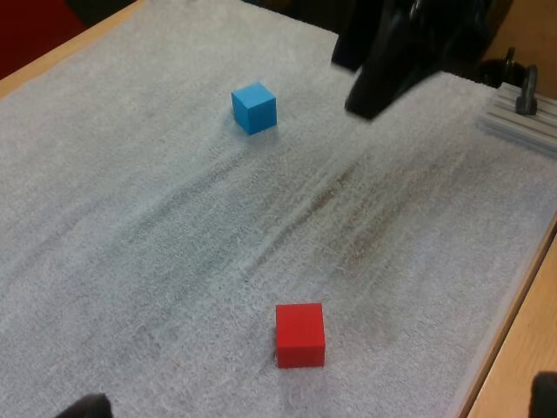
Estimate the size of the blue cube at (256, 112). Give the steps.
True size ≈ 5.2 cm
Endpoints: (247, 87), (263, 129)
Apparent size = √((263 - 247)² + (129 - 87)²) = 45 px
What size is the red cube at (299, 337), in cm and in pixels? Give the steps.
True size ≈ 5.2 cm
Endpoints: (298, 304), (301, 366)
Apparent size = √((301 - 298)² + (366 - 304)²) = 62 px
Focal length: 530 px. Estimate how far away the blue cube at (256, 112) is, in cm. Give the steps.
Depth = focal length · true size / apparent size = 530 · 5.2 / 45 = 61.2 cm
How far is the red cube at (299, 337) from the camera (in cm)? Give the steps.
Depth = focal length · true size / apparent size = 530 · 5.2 / 62 = 44.5 cm
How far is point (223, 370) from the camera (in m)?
0.46
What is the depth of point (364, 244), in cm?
53.6
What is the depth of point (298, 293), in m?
0.50
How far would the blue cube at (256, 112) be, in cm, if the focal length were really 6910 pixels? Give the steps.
Depth = focal length · true size / apparent size = 6910 · 5.2 / 45 = 798.5 cm
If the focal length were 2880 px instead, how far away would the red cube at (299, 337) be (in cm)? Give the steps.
Depth = focal length · true size / apparent size = 2880 · 5.2 / 62 = 241.5 cm
